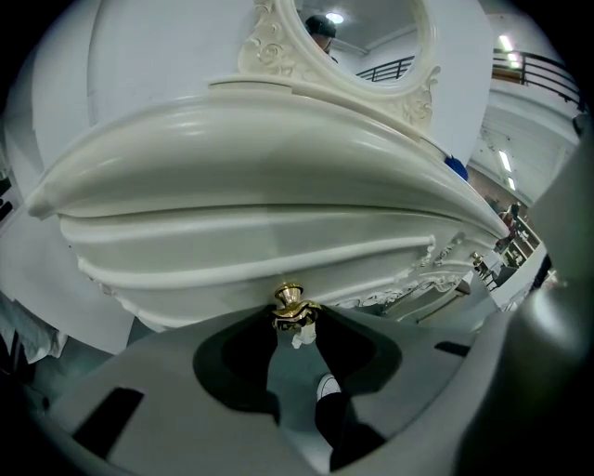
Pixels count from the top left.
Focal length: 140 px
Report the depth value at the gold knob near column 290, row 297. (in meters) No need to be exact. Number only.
0.09
